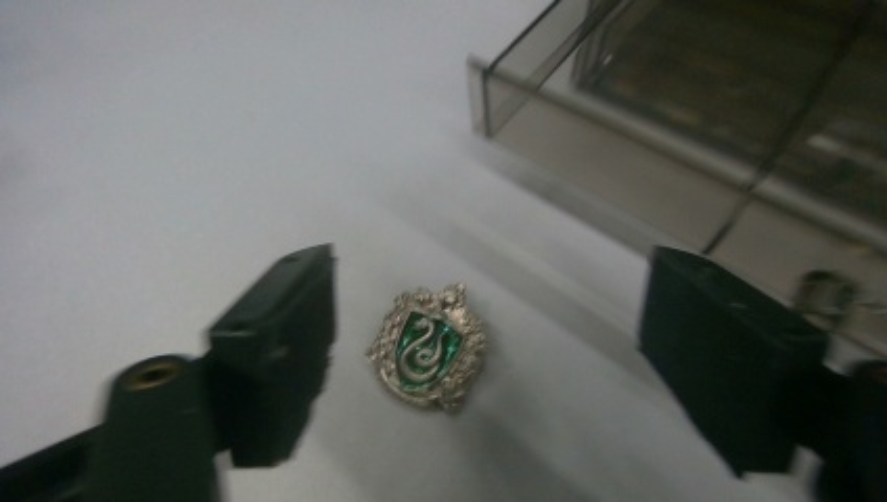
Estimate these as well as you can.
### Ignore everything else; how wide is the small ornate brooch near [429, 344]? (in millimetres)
33 millimetres

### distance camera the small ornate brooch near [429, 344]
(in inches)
5.5 inches

